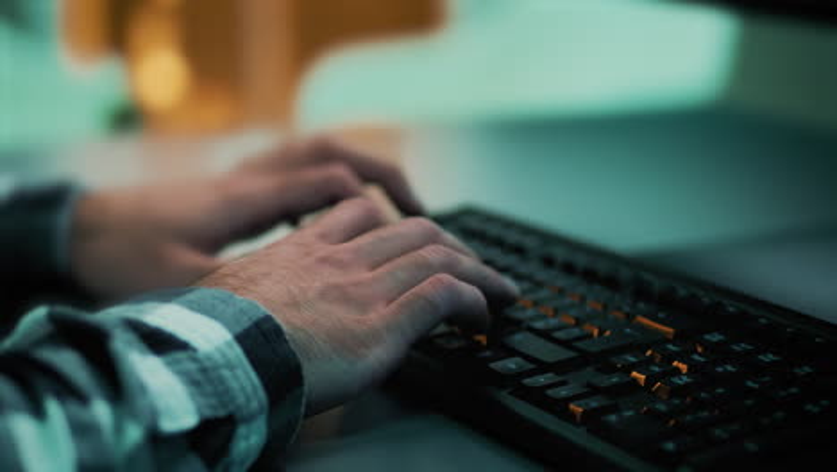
Estimate how far from the lens the keyboard key cap at (539, 347) is. (Unit: centimeters) A rough figure will do.
=> 42
Estimate how far from the lens point (392, 344) is. (Unit: centimeters) A rough figure will do.
=> 43
Estimate how far from the lens point (671, 349) is. (Unit: centimeters) A rough figure will do.
=> 42
Estimate how far from the lens point (9, 401) is. (Unit: centimeters) A rough figure will do.
=> 38
Estimate how far from the lens point (244, 353) is. (Unit: centimeters) A rough figure will do.
=> 39
